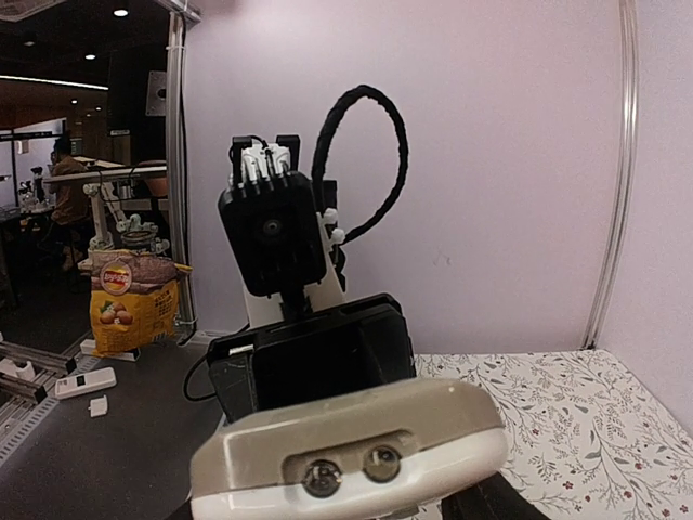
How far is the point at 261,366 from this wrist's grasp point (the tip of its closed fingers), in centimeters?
8.0

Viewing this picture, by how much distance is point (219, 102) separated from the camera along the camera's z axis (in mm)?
686

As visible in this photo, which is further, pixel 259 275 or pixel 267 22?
pixel 267 22

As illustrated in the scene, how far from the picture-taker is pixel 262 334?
6.90 inches

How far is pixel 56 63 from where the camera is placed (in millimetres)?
3041

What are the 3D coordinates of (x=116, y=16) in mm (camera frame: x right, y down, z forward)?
(-2458, -2550, 2805)

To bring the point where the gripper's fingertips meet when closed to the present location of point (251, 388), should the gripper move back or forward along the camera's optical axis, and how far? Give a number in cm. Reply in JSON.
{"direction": "forward", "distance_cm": 4.7}

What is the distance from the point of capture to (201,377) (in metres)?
0.660

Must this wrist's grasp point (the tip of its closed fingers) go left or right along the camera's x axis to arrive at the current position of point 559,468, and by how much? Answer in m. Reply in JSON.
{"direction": "right", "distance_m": 0.325}

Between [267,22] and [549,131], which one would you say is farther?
[549,131]

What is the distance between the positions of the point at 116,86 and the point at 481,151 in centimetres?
82.1

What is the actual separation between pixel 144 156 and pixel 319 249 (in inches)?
33.55

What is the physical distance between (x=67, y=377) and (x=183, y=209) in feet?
1.455

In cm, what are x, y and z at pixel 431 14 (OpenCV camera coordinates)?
(17.1, -49.6, 63.2)

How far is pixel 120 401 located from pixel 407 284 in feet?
2.086

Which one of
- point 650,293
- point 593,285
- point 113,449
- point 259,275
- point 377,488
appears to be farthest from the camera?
point 593,285

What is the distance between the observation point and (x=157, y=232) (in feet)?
3.739

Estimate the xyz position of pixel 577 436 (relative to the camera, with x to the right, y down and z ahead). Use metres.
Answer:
(0.398, 0.309, 0.504)

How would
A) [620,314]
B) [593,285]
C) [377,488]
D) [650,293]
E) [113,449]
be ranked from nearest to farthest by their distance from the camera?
[377,488] → [113,449] → [650,293] → [620,314] → [593,285]

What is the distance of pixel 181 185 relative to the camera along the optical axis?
2.347ft

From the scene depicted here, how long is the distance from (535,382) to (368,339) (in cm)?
67.0

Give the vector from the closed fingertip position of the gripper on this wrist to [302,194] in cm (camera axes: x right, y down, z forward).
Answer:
(-1.8, -7.6, 4.4)

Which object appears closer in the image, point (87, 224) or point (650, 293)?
point (650, 293)

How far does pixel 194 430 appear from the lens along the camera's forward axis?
1.707 feet

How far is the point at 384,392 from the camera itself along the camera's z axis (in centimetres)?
6.1

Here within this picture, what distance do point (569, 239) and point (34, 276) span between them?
4.333 meters

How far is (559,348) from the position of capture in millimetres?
857
